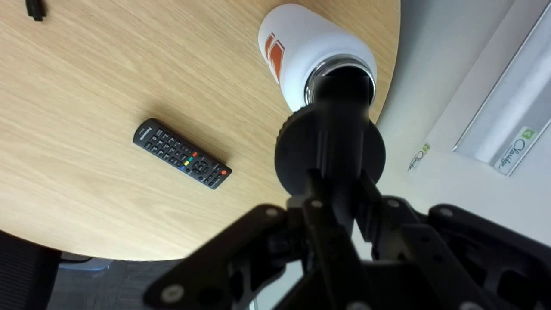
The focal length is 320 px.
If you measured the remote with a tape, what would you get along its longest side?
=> approx. 6.2 inches
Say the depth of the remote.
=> approx. 18.5 inches
